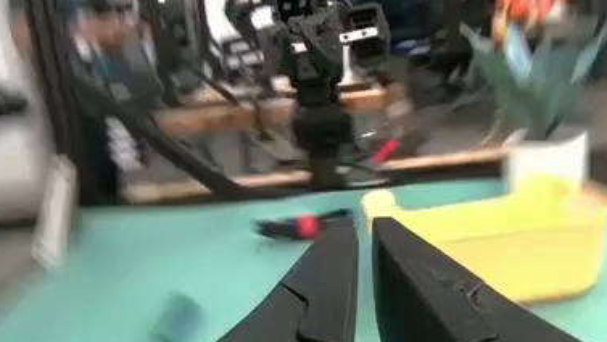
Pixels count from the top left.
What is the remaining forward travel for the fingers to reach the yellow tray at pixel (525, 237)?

0.275 metres.

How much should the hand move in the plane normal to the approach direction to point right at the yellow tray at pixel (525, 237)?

Right by 0.151 metres / down by 0.154 metres.

